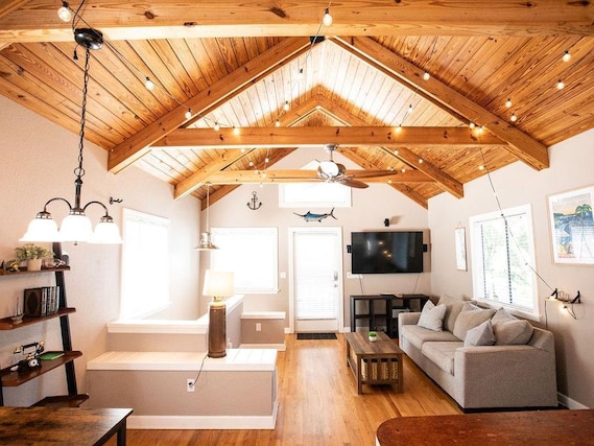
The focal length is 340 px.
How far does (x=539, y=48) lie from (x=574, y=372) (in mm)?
3131

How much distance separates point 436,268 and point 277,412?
447 centimetres

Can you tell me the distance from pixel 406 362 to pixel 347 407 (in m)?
1.85

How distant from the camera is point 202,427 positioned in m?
3.21

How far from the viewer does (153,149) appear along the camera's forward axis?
12.9ft

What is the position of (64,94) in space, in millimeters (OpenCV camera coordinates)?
(-1821, -1005, 2703)

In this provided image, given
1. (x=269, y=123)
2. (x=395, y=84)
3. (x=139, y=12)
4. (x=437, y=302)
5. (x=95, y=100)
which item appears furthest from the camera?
(x=437, y=302)

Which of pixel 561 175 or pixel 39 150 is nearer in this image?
pixel 39 150

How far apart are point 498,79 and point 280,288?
5112 millimetres

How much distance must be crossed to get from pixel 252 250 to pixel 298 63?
3991 mm

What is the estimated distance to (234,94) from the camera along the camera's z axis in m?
3.76

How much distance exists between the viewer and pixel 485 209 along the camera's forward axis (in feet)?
16.3

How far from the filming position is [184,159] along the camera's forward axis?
4.92 m

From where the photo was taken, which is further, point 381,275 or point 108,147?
point 381,275

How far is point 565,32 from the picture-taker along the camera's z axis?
1975 mm

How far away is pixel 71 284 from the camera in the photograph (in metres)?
3.06

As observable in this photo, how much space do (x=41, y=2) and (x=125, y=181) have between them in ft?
7.73

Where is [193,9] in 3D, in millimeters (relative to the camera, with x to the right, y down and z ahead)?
(-583, -1204, 1939)

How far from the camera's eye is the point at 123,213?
397 centimetres

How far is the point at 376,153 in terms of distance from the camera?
249 inches

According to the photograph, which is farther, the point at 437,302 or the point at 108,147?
the point at 437,302

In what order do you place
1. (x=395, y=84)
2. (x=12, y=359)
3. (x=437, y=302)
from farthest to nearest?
(x=437, y=302) → (x=395, y=84) → (x=12, y=359)

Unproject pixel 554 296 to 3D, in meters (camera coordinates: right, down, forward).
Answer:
(2.76, 0.78, 3.61)
